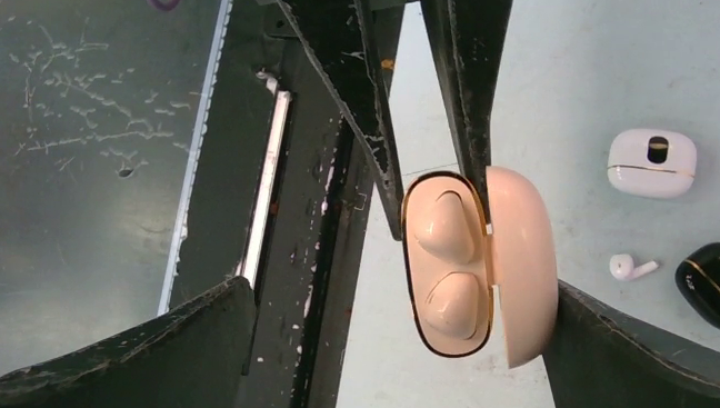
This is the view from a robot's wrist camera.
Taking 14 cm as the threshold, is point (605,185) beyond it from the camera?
yes
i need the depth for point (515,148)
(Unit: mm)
348
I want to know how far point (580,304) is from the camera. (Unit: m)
0.109
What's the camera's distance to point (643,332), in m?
0.090
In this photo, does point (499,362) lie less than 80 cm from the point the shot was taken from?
yes
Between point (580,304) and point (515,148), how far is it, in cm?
25.6
